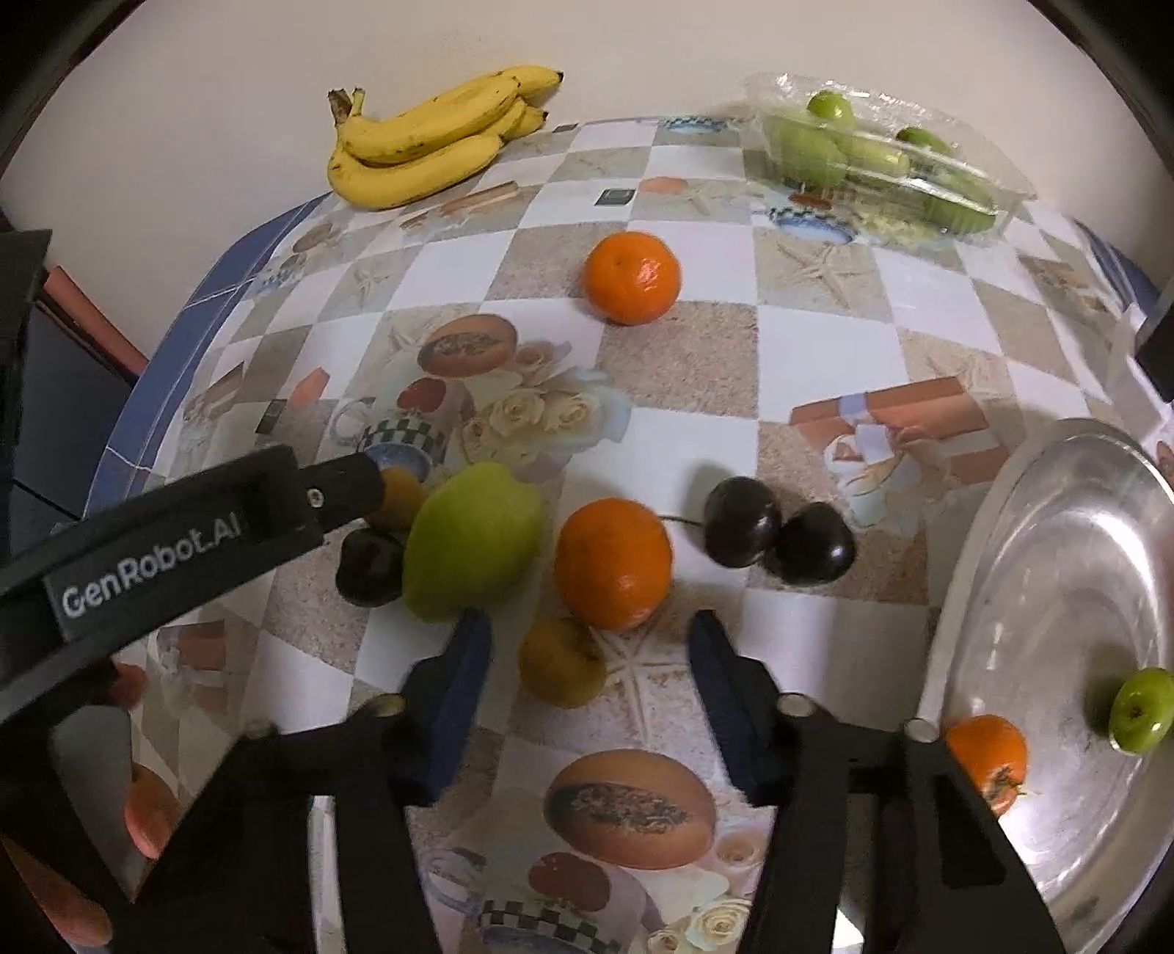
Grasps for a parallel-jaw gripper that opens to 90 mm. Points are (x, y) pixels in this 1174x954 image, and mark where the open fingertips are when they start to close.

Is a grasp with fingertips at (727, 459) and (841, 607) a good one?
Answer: Yes

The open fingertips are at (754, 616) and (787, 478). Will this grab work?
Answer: Yes

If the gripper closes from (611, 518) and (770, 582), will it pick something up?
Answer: No

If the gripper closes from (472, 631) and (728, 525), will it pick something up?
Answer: No

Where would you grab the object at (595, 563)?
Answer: [[526, 583], [688, 646]]

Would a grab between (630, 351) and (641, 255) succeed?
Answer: Yes

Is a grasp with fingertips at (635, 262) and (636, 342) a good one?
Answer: Yes

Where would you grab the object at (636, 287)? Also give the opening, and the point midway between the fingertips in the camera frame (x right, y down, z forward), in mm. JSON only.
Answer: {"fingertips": [[550, 282], [738, 296]], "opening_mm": 87, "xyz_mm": [24, -96, 180]}

